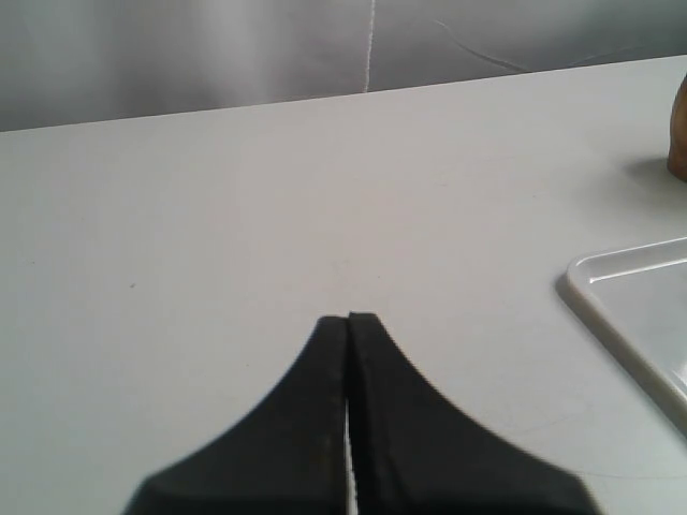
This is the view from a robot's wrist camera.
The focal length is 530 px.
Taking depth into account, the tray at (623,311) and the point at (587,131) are 0.25 m apart.
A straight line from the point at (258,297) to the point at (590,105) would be 0.43 m long.
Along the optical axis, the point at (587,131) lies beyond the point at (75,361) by 0.16 m.
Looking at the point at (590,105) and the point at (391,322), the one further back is the point at (590,105).
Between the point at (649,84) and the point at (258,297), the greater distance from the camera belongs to the point at (649,84).
